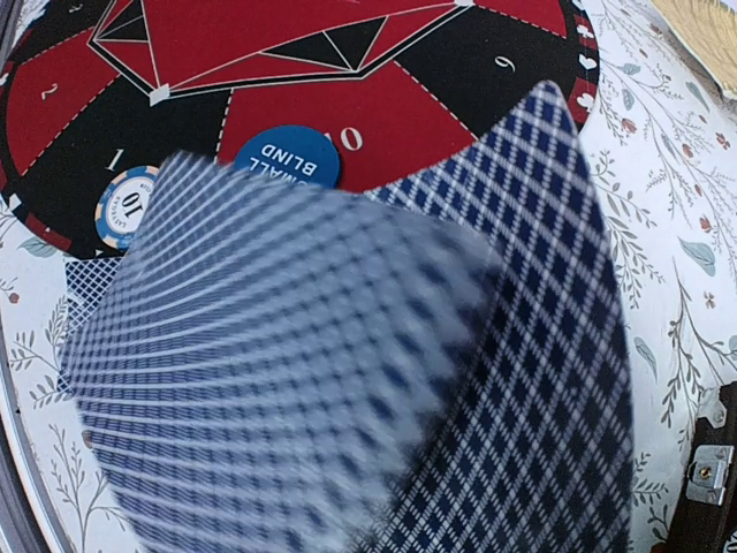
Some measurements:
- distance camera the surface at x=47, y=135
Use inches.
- 6.8 in
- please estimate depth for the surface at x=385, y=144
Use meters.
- 0.174 m
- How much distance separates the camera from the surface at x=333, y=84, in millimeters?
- 185 mm
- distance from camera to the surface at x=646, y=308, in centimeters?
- 15.8 cm
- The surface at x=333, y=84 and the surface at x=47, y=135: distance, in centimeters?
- 17.9 cm
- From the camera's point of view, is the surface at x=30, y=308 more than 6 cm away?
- yes
